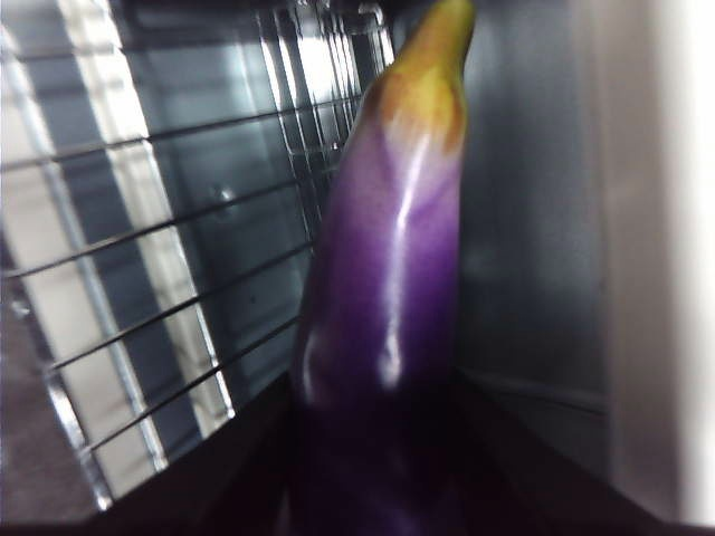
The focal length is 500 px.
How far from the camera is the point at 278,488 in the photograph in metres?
0.102

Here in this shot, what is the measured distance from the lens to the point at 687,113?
0.316 feet

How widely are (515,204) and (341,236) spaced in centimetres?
20.6

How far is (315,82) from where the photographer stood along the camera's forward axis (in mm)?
257

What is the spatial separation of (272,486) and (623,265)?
3.47 inches

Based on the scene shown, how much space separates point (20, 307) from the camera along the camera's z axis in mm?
177

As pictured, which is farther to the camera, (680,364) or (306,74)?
(306,74)

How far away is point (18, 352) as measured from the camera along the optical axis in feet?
0.582

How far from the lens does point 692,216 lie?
0.102 metres

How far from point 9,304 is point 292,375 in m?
0.131

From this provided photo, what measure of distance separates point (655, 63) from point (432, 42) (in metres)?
0.043

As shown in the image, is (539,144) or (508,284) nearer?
(539,144)

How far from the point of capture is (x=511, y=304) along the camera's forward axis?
30.0cm

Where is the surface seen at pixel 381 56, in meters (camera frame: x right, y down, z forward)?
(0.008, -0.115, 0.277)

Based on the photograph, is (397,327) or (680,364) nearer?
(397,327)

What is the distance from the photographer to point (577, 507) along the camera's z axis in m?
0.068

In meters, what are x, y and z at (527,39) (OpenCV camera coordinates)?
(0.079, -0.111, 0.247)
